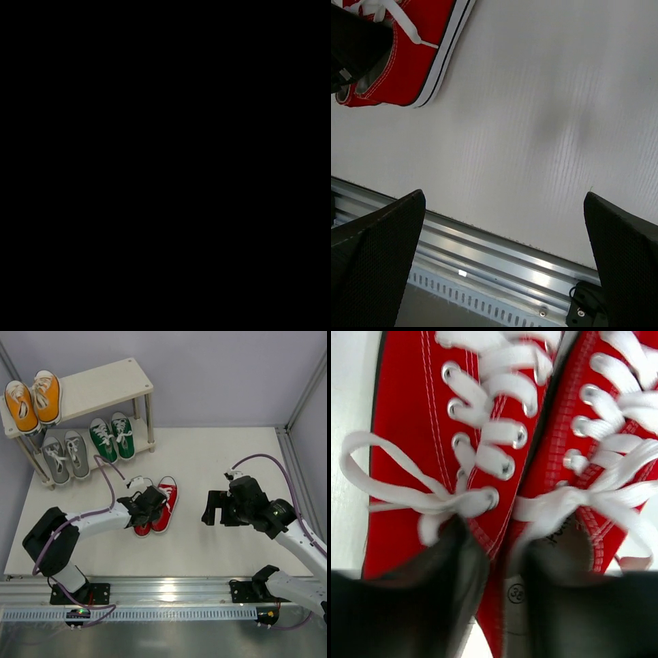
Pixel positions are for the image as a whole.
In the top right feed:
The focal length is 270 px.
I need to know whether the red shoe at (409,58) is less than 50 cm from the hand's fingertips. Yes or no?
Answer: Yes.
